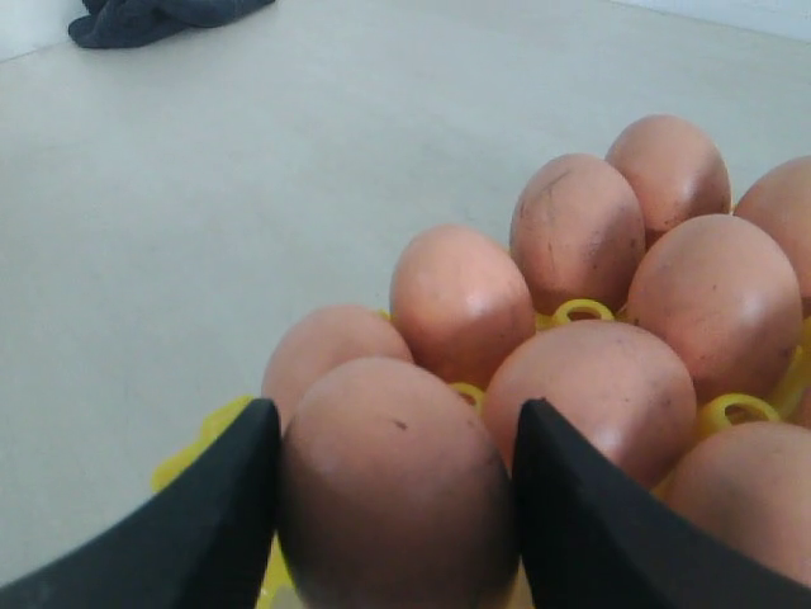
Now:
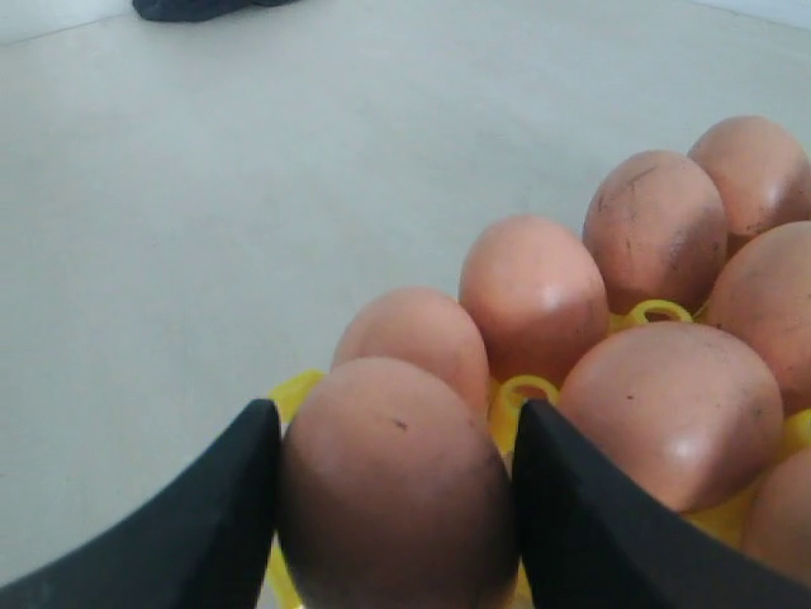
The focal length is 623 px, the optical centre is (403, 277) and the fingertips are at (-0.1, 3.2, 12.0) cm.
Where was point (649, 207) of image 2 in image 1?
[567, 210]
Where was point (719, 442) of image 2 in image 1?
[628, 434]
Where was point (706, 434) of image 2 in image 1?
[617, 428]
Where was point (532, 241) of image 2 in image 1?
[455, 250]
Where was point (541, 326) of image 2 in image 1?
[467, 333]
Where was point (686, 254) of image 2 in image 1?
[604, 253]
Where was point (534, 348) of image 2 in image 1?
[461, 355]
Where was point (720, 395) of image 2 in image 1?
[628, 389]
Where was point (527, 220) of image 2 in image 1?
[450, 229]
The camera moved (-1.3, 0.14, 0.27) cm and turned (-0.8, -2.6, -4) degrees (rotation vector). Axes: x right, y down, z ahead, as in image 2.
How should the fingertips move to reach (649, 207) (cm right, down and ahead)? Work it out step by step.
Match in image 1: (567, 210)
Lens distortion: small
Without the rotation = (567, 210) rotated by (0.8, 2.6, 4) degrees = (603, 213)
Disparity in x = 603 - 649 = -46 px
Pixels from centre = 603 - 403 = 200 px
Depth = (focal length * move right - pixels from centre * move ahead) / disparity = (623 * (-1.3) - 200 * 0.27) / (-46) = (-809.9 - 54) / (-46) = -863.9 / (-46) = 18.8 cm
Right of the camera = (x - centre x) * depth / focal length = (649 - 403) * 18.8 / 623 = 7.4 cm
Down from the camera = (y - centre y) * depth / focal length = (207 - 277) * 18.8 / 623 = -2.1 cm
From the fingertips = (right, down, depth) - fingertips = (7.4, -2.1, 18.8) - (-0.1, 3.2, 12.0) = (7.5, -5.3, 6.8) cm
Between the fingers? no
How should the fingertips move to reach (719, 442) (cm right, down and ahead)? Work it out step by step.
Match in image 1: (628, 434)
Lens distortion: small
Without the rotation = (628, 434) rotated by (0.8, 2.6, 4) degrees = (648, 444)
Disparity in x = 648 - 719 = -71 px
Pixels from centre = 648 - 403 = 245 px
Depth = (focal length * move right - pixels from centre * move ahead) / disparity = (623 * (-1.3) - 245 * 0.27) / (-71) = (-809.9 - 66.15) / (-71) = -876.05 / (-71) = 12.3 cm
Right of the camera = (x - centre x) * depth / focal length = (719 - 403) * 12.3 / 623 = 6.2 cm
Down from the camera = (y - centre y) * depth / focal length = (442 - 277) * 12.3 / 623 = 3.3 cm
From the fingertips = (right, down, depth) - fingertips = (6.2, 3.3, 12.3) - (-0.1, 3.2, 12.0) = (6.3, 0.1, 0.3) cm
Between the fingers? no
